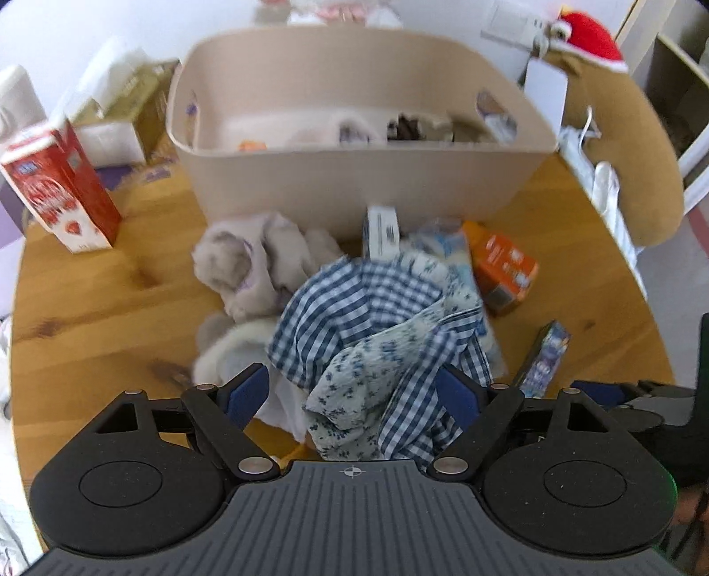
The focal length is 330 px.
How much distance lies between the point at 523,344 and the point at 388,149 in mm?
203

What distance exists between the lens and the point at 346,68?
1.002 feet

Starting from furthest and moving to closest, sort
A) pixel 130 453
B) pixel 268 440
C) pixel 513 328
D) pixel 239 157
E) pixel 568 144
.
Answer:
pixel 568 144, pixel 513 328, pixel 268 440, pixel 239 157, pixel 130 453

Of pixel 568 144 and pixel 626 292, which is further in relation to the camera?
pixel 568 144

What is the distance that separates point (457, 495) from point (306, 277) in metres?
0.146

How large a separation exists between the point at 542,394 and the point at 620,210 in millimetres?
506

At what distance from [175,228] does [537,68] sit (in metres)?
0.459

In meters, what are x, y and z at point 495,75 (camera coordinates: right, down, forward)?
(0.145, -0.226, 0.265)

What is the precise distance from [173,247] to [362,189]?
6.83 inches

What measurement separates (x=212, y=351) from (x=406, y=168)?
0.162 metres

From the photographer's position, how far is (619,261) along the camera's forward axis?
33.3 cm

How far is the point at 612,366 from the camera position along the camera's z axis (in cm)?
26.8

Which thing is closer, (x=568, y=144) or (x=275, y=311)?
(x=275, y=311)

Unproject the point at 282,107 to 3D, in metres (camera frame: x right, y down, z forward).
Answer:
(-0.082, -0.211, 0.326)

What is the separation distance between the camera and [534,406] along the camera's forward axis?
0.275 feet

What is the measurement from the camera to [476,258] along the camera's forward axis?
26.1 cm

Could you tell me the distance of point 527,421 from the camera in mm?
82

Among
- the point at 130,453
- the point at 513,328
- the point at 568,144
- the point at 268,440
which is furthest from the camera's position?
the point at 568,144

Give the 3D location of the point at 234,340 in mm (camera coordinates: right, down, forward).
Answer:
(-69, 27, 181)

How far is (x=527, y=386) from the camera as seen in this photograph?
0.769 ft

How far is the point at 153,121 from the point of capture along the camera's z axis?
28.6cm

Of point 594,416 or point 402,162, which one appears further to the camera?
point 402,162

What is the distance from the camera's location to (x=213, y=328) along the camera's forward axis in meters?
0.196
